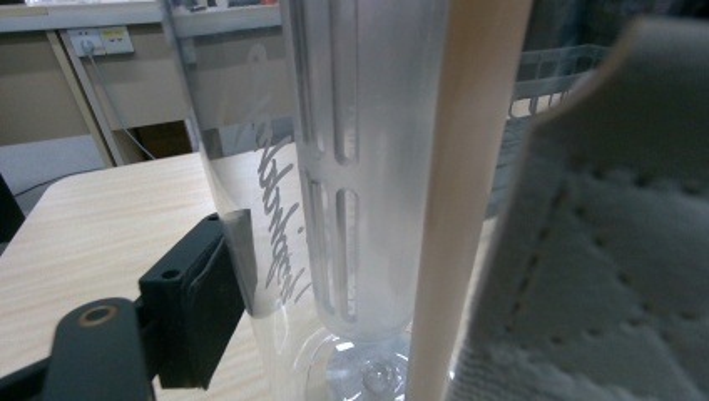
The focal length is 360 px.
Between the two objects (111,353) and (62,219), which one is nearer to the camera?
(111,353)

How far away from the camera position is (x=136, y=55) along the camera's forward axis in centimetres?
130.0

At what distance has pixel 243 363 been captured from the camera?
18.8cm

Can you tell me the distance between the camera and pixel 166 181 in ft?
1.168

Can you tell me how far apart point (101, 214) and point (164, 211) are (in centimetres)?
5.7

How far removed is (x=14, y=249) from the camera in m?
0.279

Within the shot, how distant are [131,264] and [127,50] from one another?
1340 mm

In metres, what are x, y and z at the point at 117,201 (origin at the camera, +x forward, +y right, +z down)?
(0.329, -0.216, 0.000)

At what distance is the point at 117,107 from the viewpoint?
1.362m

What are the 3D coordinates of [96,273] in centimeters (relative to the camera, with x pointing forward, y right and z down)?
(25.0, -17.9, 5.0)

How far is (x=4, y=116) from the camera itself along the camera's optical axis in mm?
1213

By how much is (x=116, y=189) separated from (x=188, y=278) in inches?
13.28

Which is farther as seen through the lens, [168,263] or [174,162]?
[174,162]

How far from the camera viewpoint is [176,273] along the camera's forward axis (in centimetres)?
7.4

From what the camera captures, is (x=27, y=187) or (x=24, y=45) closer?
(x=24, y=45)

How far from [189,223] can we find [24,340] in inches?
4.79

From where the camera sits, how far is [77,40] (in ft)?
3.918
